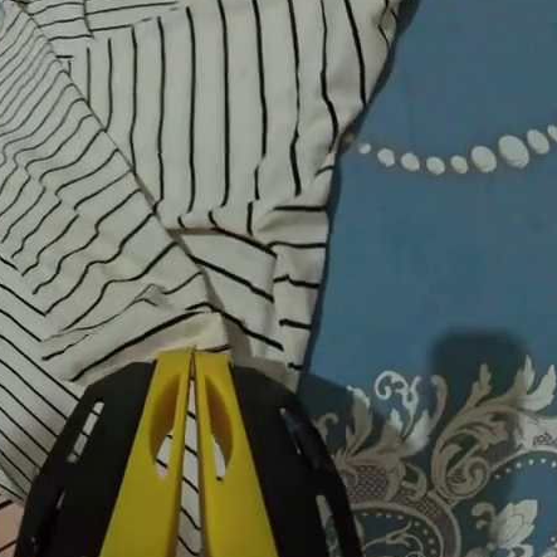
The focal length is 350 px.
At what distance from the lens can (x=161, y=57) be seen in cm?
37.2

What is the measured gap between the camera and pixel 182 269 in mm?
339

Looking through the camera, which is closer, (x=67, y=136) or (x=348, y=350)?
(x=348, y=350)

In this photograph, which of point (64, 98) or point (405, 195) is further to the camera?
point (64, 98)

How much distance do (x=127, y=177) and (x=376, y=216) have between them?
0.841ft

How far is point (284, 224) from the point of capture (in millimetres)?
294

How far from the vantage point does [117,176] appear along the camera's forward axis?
0.366 metres

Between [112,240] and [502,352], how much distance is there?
1.289 feet

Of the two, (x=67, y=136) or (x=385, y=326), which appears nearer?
(x=385, y=326)

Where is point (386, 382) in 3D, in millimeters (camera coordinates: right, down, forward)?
(97, 85, 296)

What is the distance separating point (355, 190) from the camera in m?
0.321

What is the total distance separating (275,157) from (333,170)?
0.054 m

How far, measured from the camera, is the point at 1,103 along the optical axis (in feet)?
1.461

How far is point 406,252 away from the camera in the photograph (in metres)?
0.304

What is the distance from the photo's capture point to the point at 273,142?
0.327 metres

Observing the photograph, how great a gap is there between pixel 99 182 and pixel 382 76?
1.042ft

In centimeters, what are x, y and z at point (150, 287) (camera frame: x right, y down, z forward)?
(-12.6, 0.6, 33.8)

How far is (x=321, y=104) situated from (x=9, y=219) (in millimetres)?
429

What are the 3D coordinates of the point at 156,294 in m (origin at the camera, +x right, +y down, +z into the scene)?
(-0.119, 0.013, 0.335)

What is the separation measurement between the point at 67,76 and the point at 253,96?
0.940 feet

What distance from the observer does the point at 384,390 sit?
0.971ft
